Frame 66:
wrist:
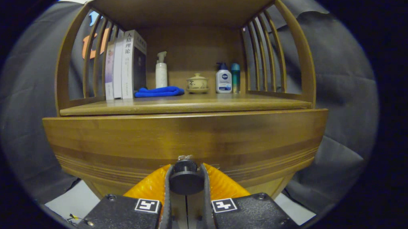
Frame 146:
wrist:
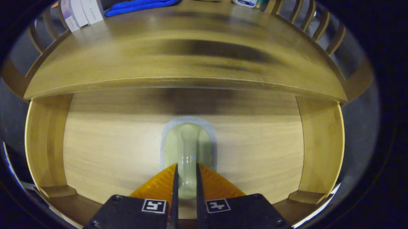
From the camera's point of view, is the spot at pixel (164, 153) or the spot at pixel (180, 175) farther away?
The spot at pixel (164, 153).

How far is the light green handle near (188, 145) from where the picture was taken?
14.5 cm.

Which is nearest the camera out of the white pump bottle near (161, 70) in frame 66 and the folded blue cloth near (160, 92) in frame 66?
The folded blue cloth.

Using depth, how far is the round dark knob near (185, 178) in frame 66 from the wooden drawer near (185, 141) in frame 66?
5.9 cm.

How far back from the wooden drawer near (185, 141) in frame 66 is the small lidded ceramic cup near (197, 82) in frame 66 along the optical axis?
29.0 cm.

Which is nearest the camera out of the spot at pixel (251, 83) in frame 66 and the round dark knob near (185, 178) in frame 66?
The round dark knob near (185, 178) in frame 66.

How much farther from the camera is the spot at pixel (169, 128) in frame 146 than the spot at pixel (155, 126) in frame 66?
2.9 cm.

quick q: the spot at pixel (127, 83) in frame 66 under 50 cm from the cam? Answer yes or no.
Yes.

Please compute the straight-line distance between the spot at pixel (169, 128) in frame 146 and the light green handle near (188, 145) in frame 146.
4.5 cm.

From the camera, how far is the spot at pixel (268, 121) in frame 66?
16.6 cm.

